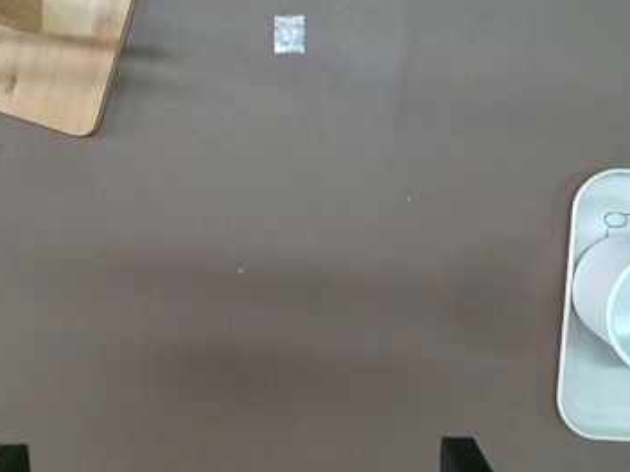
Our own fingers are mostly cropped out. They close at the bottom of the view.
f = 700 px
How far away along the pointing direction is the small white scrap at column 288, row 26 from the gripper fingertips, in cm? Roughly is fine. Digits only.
40
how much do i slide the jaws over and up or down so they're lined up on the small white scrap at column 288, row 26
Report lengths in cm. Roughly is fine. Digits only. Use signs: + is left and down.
-1, -16
